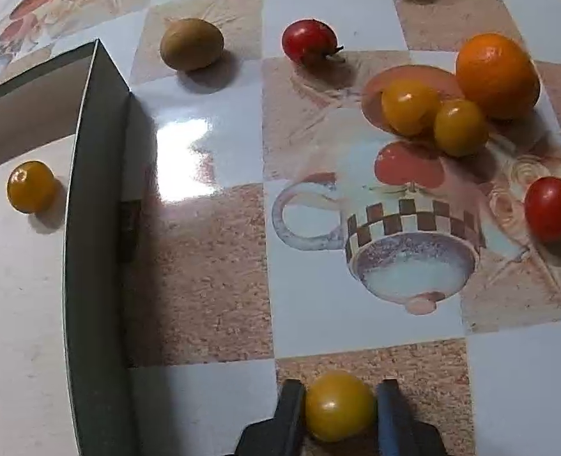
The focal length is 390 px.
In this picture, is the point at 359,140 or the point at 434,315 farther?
the point at 359,140

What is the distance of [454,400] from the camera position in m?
0.114

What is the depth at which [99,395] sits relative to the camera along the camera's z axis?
11.1 cm

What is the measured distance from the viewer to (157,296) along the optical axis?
14.0 centimetres

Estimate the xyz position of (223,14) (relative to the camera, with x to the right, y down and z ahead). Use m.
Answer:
(-0.033, -0.113, 0.185)

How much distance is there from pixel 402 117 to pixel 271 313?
85 mm

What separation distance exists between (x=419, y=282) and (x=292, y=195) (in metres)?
0.055

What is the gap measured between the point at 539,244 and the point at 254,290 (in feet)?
0.358

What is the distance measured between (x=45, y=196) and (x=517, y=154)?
0.651 feet

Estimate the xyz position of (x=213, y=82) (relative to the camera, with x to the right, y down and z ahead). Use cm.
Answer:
(-3.1, -6.6, 16.9)

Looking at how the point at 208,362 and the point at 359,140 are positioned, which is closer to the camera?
the point at 208,362

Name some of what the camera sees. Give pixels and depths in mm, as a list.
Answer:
- orange [498,76]: 122 mm
- glossy checked tablecloth [209,262]: 141 mm
- smooth yellow tomato [338,406]: 102 mm

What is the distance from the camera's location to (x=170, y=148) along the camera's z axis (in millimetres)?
159

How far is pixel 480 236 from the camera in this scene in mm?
132

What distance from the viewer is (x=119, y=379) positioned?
0.414ft

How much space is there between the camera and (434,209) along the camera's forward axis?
0.137m

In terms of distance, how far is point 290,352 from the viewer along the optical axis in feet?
0.418

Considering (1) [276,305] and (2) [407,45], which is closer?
(1) [276,305]
